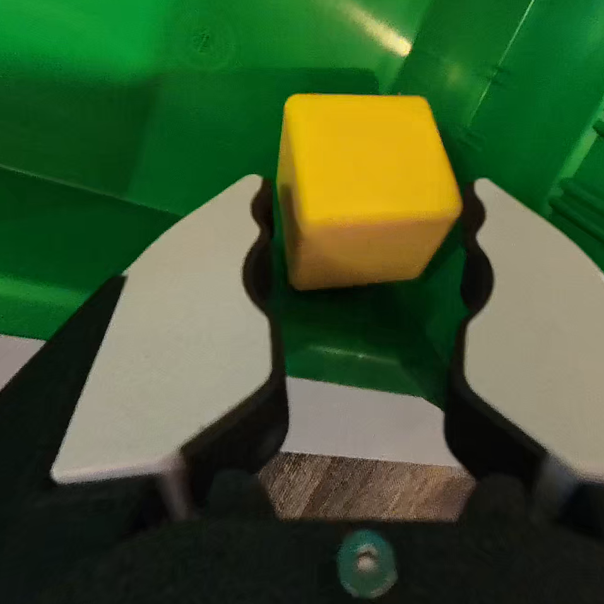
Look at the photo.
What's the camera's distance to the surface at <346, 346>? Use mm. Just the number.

153

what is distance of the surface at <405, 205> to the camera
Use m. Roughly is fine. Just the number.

0.12

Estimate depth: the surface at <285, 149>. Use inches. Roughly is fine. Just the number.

5

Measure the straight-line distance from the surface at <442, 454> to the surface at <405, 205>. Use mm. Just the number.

187

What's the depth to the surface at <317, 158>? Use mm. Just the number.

121

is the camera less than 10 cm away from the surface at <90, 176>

No

